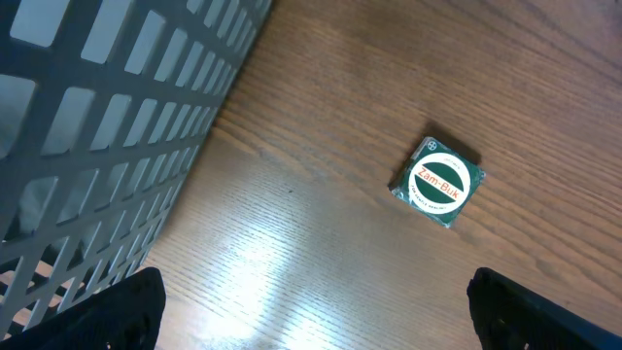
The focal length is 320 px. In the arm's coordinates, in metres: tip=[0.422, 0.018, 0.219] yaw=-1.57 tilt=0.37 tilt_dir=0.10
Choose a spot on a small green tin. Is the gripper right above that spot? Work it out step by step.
Small green tin: at (439, 179)
Going straight down, the gripper lands at: (321, 189)
Offset right in the image: about 0.109 m
Offset up in the image: about 0.015 m
Image right, in the arm's axes = (cos(yaw), sin(yaw)) = (cos(-1.57), sin(-1.57)) = (0.001, -1.000)
Image up, in the arm's axes = (-sin(yaw), cos(yaw)) = (1.000, 0.001)
Move = offset right * image right + offset up * image up = 0.109 * (0.001, -1.000) + 0.015 * (1.000, 0.001) = (0.015, -0.109) m
Target = tip + move = (0.422, 0.018) + (0.015, -0.109) = (0.437, -0.091) m
Distance to move = sqrt(0.015^2 + (-0.109)^2) = 0.110 m
Lined up (within 0.02 m)? 0.110 >= 0.02, so no
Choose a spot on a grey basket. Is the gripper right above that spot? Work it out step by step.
Grey basket: at (120, 67)
Going straight down, the gripper lands at: (321, 189)
Offset right in the image: about -0.078 m
Offset up in the image: about 0.073 m
Image right, in the arm's axes = (cos(yaw), sin(yaw)) = (cos(-1.57), sin(-1.57)) = (0.001, -1.000)
Image up, in the arm's axes = (-sin(yaw), cos(yaw)) = (1.000, 0.001)
Move = offset right * image right + offset up * image up = -0.078 * (0.001, -1.000) + 0.073 * (1.000, 0.001) = (0.073, 0.078) m
Target = tip + move = (0.422, 0.018) + (0.073, 0.078) = (0.495, 0.096) m
Distance to move = sqrt(0.073^2 + 0.078^2) = 0.107 m
Lined up (within 0.02 m)? 0.107 >= 0.02, so no
